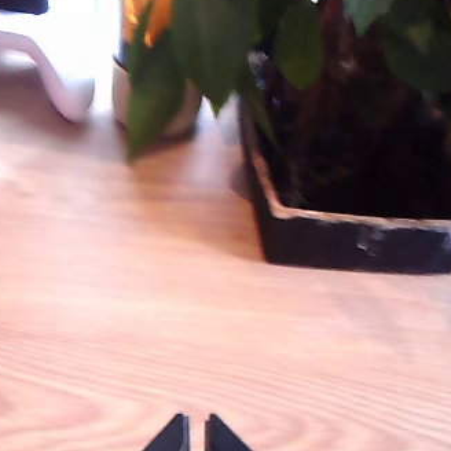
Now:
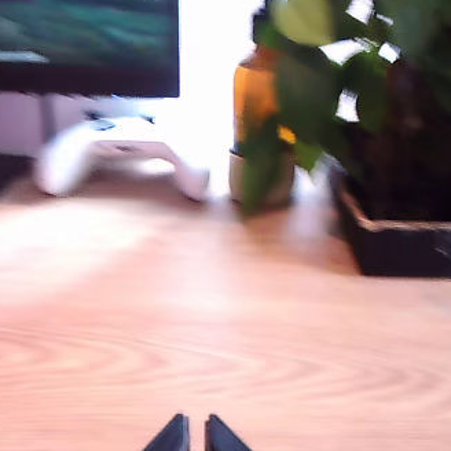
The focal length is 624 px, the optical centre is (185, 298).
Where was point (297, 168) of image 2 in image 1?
[204, 98]
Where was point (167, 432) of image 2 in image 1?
on the gripper
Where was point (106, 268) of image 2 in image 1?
out of view
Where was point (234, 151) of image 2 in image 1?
[119, 62]
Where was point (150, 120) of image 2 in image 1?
out of view
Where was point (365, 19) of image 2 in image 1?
out of view
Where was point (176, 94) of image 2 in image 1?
[33, 6]
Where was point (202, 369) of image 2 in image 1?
[58, 417]
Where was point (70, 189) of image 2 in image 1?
out of view
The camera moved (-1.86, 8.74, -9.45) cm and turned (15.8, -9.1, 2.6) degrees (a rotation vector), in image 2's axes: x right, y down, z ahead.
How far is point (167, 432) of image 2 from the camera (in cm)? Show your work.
Same point in image 1: it moves with the camera, so can't triangulate
Estimated depth ≈ 11.9 cm
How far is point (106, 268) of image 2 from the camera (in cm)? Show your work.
Same point in image 1: out of view, so can't triangulate
Estimated depth ≈ 44.2 cm
